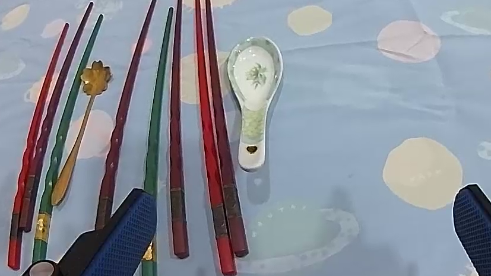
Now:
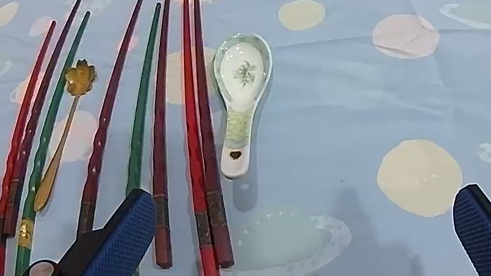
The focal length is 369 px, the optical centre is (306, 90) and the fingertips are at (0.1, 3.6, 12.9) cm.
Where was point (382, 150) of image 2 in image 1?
[387, 147]
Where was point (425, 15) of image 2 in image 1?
[427, 21]
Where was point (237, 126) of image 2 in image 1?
[252, 123]
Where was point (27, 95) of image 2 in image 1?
[41, 95]
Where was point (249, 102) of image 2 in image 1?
[262, 102]
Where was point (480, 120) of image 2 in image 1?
[480, 120]
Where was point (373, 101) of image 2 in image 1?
[378, 101]
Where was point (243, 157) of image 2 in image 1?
[259, 152]
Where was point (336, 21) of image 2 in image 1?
[342, 26]
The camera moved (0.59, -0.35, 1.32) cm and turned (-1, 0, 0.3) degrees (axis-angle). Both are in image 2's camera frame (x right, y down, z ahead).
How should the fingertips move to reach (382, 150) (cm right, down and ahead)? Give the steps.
Match in image 1: (387, 147)
Lens distortion: small
With the camera's turn undone = (387, 147) rotated by (1, 0, -0.3) degrees = (387, 140)
Shift in y = 140 − 150 = -10 px
Pixels from centre = 140 − 90 = 50 px
Depth = (focal length × move down − pixels from centre × move ahead) / shift = (369 × (-0.35) − 50 × 1.32) / (-10) = (-129.15 − 66) / (-10) = -195.15 / (-10) = 19.5 cm
Right of the camera ≈ 4.1 cm
Down from the camera ≈ 3.3 cm
Offset = (right, down, depth) − fingertips = (4.1, 3.3, 19.5) − (0.1, 3.6, 12.9) = (4.0, -0.3, 6.6) cm
Between the fingers? no
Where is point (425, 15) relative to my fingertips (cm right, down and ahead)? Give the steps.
Match in image 1: (427, 21)
Lens distortion: small
With the camera's turn undone = (427, 21) rotated by (1, 0, -0.3) degrees = (427, 14)
Shift in x = 427 − 425 = 2 px, too small to triangulate
Estimated depth ≈ 27.0 cm
Right of the camera ≈ 9.2 cm
Down from the camera ≈ -5.8 cm
Offset = (right, down, depth) − fingertips = (9.2, -5.8, 27.0) − (0.1, 3.6, 12.9) = (9.1, -9.4, 14.1) cm
Between the fingers? no
